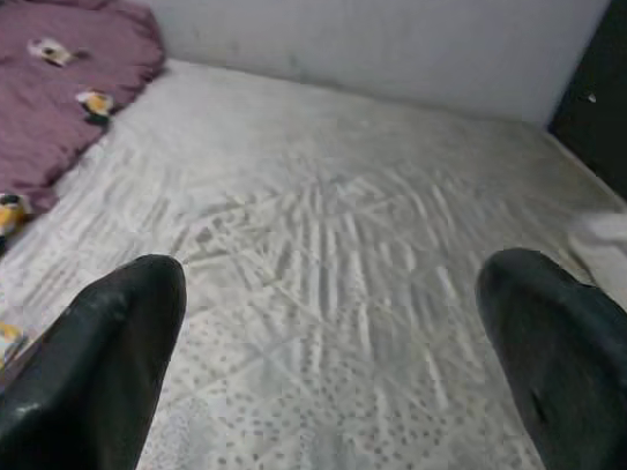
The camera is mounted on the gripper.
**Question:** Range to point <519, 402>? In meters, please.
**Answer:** 0.087 meters

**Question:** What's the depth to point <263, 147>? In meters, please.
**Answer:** 1.012 meters

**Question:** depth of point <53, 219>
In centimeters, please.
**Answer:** 67.6 centimeters

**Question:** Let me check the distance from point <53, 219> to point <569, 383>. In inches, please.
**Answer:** 29.0 inches

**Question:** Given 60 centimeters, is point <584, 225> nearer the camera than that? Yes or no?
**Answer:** no

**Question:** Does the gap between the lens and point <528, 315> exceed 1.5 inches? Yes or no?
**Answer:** yes

